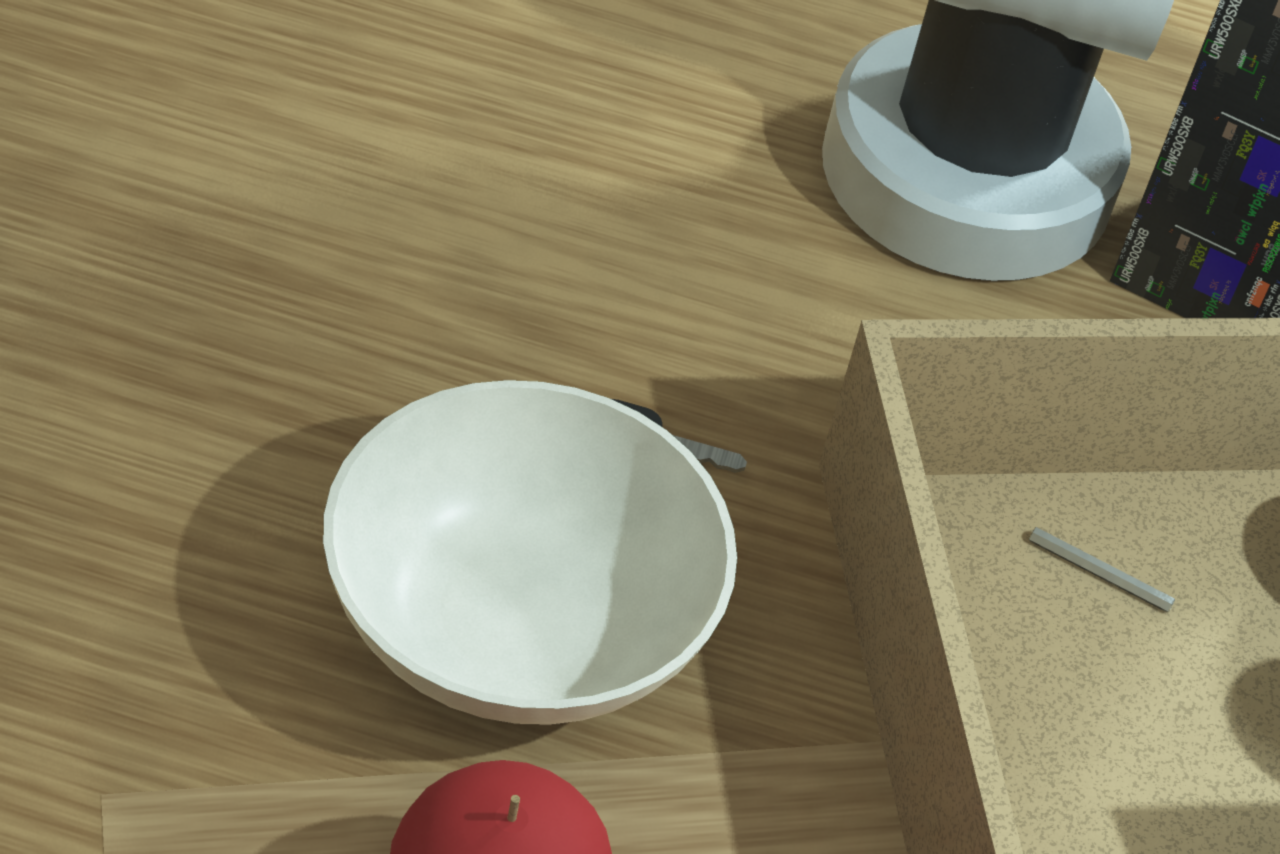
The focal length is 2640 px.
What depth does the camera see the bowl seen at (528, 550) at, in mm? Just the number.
882

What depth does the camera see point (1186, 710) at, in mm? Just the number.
878

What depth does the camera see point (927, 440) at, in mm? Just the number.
914

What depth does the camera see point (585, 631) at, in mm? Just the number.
863

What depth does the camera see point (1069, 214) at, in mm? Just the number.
984

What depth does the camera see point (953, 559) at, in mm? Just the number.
906

